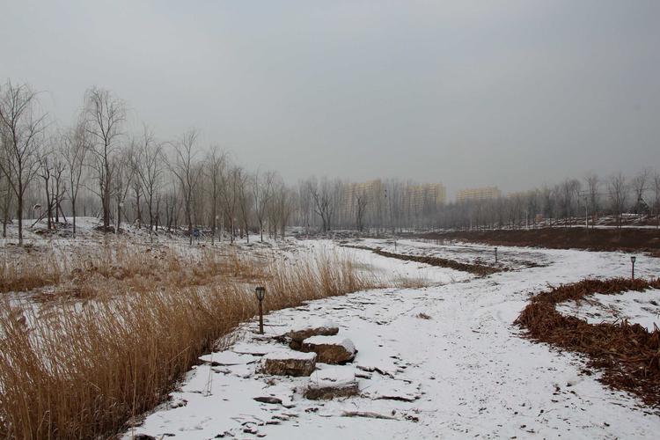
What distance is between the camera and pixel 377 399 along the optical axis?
2838 millimetres

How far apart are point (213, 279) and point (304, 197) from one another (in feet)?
196

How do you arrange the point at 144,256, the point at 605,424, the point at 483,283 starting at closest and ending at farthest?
the point at 605,424 < the point at 144,256 < the point at 483,283

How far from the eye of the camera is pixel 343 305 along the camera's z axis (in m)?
6.45

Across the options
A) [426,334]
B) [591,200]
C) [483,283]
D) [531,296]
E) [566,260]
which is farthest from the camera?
[591,200]

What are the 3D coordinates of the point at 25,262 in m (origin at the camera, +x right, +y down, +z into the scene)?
(-5.20, 0.73, 5.77)

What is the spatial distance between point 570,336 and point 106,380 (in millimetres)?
4647

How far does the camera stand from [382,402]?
278cm

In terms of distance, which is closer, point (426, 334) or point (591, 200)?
point (426, 334)

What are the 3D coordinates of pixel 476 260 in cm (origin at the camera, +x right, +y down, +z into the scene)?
(849, 232, 1956)

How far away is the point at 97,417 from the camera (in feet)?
7.65

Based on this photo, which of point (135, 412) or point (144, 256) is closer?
point (135, 412)

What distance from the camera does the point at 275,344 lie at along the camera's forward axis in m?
4.13

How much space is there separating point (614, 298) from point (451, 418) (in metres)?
6.56

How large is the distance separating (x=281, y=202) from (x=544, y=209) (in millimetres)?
50741

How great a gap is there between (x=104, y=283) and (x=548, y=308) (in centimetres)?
621

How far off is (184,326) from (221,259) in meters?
3.44

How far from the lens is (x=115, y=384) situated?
256cm

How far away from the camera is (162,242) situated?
318 inches

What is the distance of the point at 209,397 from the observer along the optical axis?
272cm

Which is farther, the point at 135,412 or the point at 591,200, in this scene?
the point at 591,200

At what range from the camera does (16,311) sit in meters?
2.61

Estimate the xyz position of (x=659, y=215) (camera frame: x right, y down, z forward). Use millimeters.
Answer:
(36558, -537, 37438)
